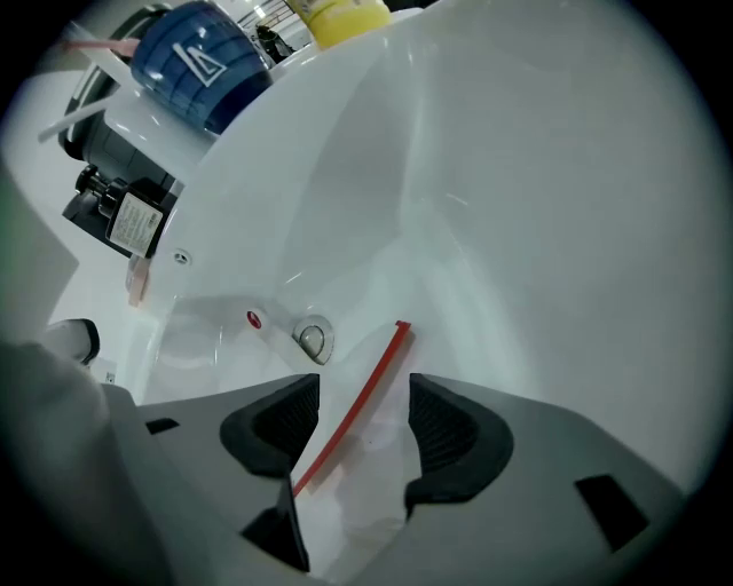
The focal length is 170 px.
### What's the distance from my viewpoint to point <301, 195>? Answer in cm. Roughly is fine. Answer in JSON.
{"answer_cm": 12}

### Give me the depth of point <353, 222>. Answer in cm. Roughly is fine. Answer in JSON.
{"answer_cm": 14}

### what is distance of point <234, 316> to the camera
Answer in cm. Roughly is fine. Answer in JSON.
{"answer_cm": 20}

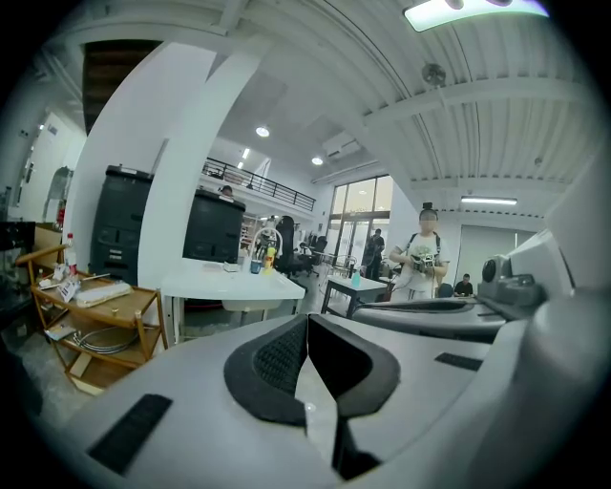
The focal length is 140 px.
### What's the distance from my viewpoint to point <263, 170>? Answer in cm. Roughly is fine. Answer in JSON.
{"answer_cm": 596}

### Give me the depth of point <366, 214>. Answer in cm. Roughly is fine. Answer in JSON.
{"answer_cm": 584}

### what is distance of point <347, 154> to the camera
Answer in cm. Roughly is fine. Answer in JSON.
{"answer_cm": 541}

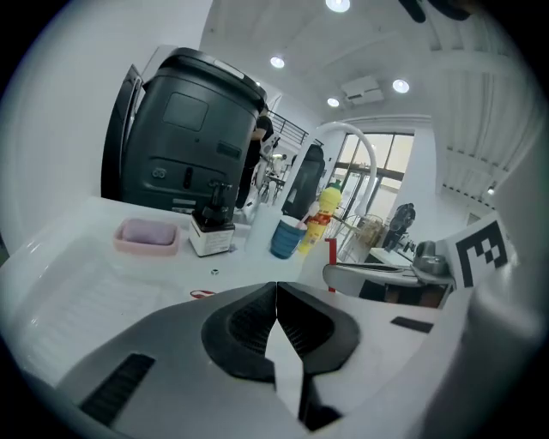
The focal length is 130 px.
### What's the distance from my viewpoint to point <309, 123>? Answer in cm. Roughly is fine. Answer in JSON.
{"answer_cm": 516}

### Give me the depth of point <207, 183>. Answer in cm. Roughly is fine. Answer in JSON.
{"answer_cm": 52}

### what is distance of point <199, 126> to the camera
Answer in cm. Roughly is fine. Answer in JSON.
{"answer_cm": 40}

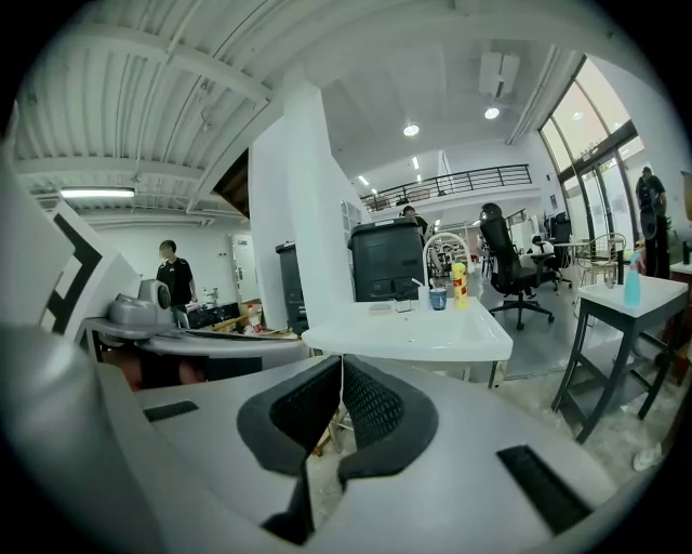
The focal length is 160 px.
### What's the distance from my viewpoint to point <406, 165>? Answer in cm. Roughly is fine. Answer in JSON.
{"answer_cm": 505}

### Give me the depth of point <301, 305>. Answer in cm. Roughly is fine. Answer in JSON.
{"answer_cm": 141}

### what is distance of point <295, 126> to the camera
Answer in cm. Roughly is fine. Answer in JSON.
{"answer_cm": 85}

